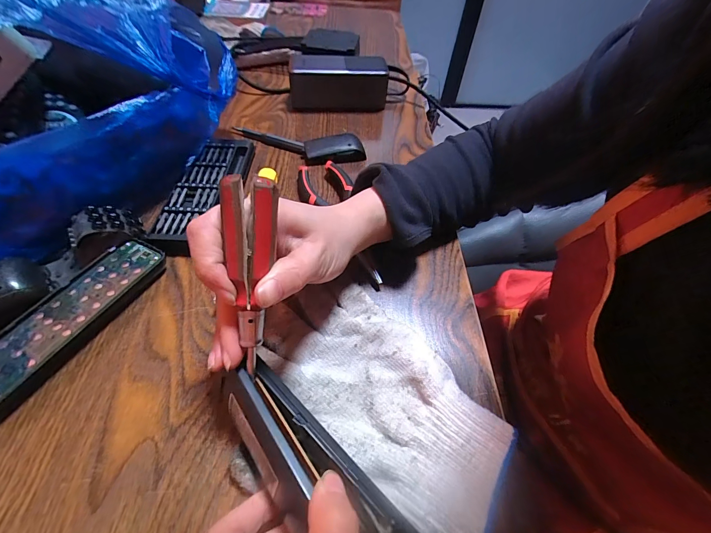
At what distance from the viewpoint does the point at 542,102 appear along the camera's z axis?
250mm

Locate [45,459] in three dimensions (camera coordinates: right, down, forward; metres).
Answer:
(-0.180, 0.112, 0.189)

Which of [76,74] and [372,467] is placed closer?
[372,467]

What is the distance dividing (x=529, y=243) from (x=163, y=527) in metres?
0.559

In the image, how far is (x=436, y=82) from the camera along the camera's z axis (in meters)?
1.459

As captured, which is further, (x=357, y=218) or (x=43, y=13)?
(x=43, y=13)

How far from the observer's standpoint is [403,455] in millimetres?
190

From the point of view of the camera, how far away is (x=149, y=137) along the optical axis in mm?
286

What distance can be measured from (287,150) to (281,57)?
0.676 ft

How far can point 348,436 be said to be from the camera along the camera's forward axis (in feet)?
0.638

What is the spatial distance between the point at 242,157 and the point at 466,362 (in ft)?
1.001

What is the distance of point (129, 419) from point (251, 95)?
16.22 inches

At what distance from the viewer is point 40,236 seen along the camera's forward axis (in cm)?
25.8

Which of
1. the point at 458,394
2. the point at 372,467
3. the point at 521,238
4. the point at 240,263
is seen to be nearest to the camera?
the point at 240,263

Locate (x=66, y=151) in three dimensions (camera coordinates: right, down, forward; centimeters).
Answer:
(-21.8, -8.7, 24.6)

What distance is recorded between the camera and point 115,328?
0.240m

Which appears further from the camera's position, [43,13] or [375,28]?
[375,28]

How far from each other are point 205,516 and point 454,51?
179.0 centimetres

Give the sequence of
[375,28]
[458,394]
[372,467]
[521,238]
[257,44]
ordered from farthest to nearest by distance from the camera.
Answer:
[375,28] > [521,238] > [257,44] > [458,394] > [372,467]

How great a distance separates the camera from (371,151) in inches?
15.52

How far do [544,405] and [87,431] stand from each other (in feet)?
1.238

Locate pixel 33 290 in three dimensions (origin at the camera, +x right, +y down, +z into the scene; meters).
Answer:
(-0.232, 0.017, 0.234)

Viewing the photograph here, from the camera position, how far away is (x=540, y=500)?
0.310 m
